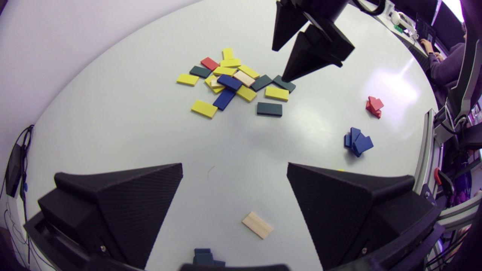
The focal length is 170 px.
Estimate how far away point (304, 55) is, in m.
0.160
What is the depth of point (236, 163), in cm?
24.2
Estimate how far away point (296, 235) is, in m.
0.185
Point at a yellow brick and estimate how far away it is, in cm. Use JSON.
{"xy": [206, 109], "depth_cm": 28.3}
